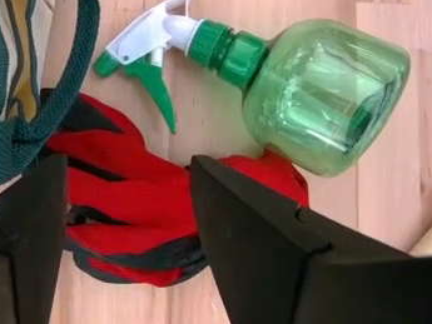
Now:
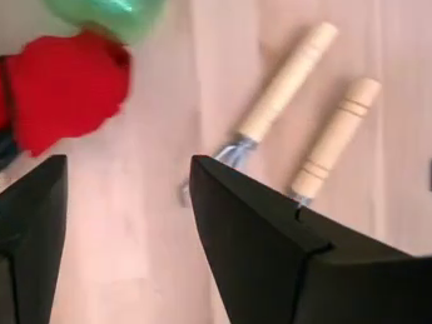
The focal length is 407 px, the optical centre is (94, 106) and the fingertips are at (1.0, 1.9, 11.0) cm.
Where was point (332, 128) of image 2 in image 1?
out of view
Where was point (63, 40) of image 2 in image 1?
[253, 161]
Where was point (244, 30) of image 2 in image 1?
[408, 169]
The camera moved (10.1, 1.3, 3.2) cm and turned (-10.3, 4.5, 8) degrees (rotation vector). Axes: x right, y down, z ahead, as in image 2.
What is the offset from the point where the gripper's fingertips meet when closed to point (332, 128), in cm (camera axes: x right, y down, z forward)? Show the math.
Same point in image 1: out of view, so can't triangulate
Estimated depth ≈ 28.5 cm
Right of the camera = (x − centre x) × depth ÷ focal length = (332 − 94) × 28.5 ÷ 407 = 16.7 cm
Down from the camera = (y − centre y) × depth ÷ focal length = (128 − 106) × 28.5 ÷ 407 = 1.5 cm
Offset = (right, down, depth) − fingertips = (16.7, 1.5, 28.5) − (1.0, 1.9, 11.0) = (15.7, -0.4, 17.5) cm
If I closed now, would that point be between the fingertips? no
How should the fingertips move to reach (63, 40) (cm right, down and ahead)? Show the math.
Same point in image 1: (253, 161)
Lens distortion: small
Without the rotation = (253, 161) rotated by (10.3, -4.5, -8) degrees = (218, 67)
Shift in x = 218 − 63 = 155 px
Pixels from centre = 218 − 94 = 124 px
Depth = (focal length × move right − pixels from centre × move ahead) ÷ shift = (407 × 10.1 − 124 × 3.2) ÷ 155 = (4110.7 − 396.8) ÷ 155 = 3713.9 ÷ 155 = 24.0 cm
Right of the camera = (x − centre x) × depth ÷ focal length = (63 − 94) × 24.0 ÷ 407 = -1.8 cm
Down from the camera = (y − centre y) × depth ÷ focal length = (40 − 106) × 24.0 ÷ 407 = -3.9 cm
Offset = (right, down, depth) − fingertips = (-1.8, -3.9, 24.0) − (1.0, 1.9, 11.0) = (-2.8, -5.8, 13.0) cm
If I closed now, would that point be between the fingertips? no
